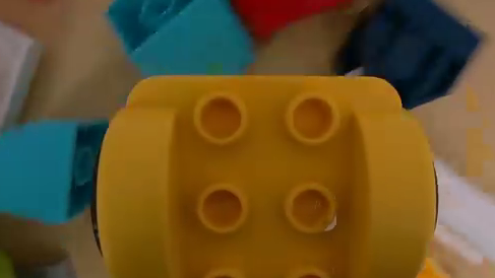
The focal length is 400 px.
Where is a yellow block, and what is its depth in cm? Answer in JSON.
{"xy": [267, 203], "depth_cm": 7.2}
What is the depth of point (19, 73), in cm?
13.2
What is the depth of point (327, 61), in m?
0.142
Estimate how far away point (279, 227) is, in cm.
7.3
